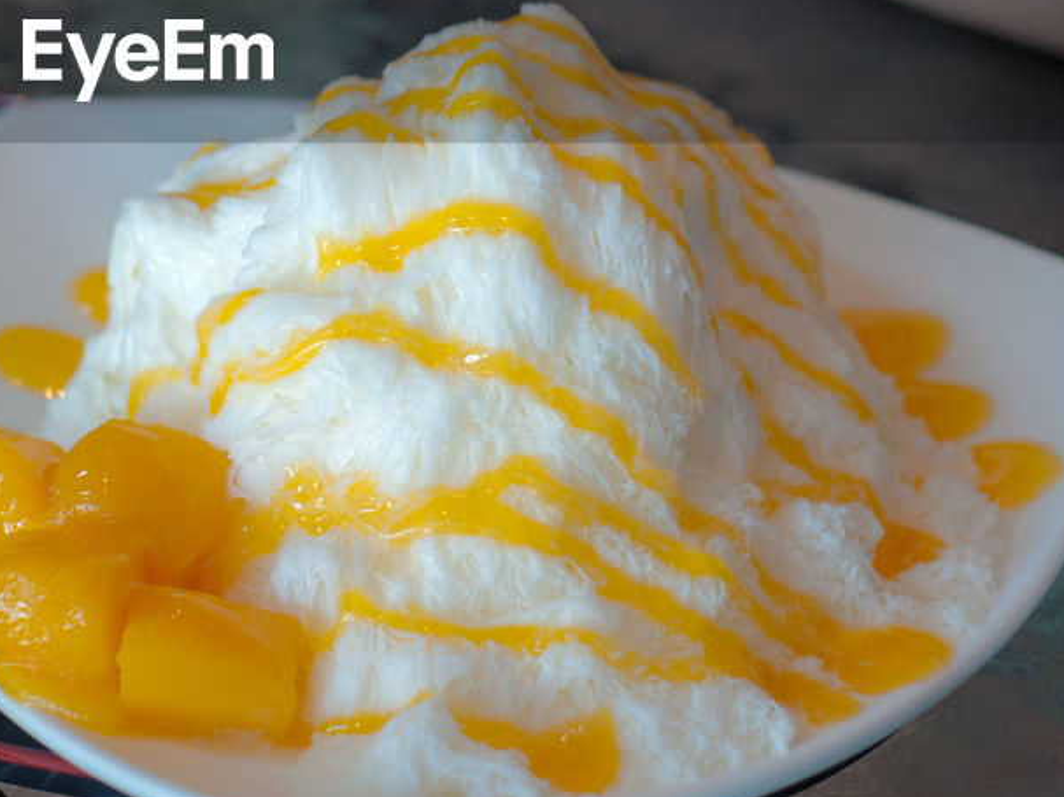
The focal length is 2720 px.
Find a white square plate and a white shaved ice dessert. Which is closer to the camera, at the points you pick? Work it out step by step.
White square plate: at (65, 233), depth ≈ 53.4 cm
White shaved ice dessert: at (540, 424), depth ≈ 43.0 cm
Depths: 43.0 < 53.4
Closer to the camera: white shaved ice dessert
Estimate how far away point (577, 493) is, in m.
0.43
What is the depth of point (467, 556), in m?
0.42
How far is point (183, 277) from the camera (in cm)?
46.5
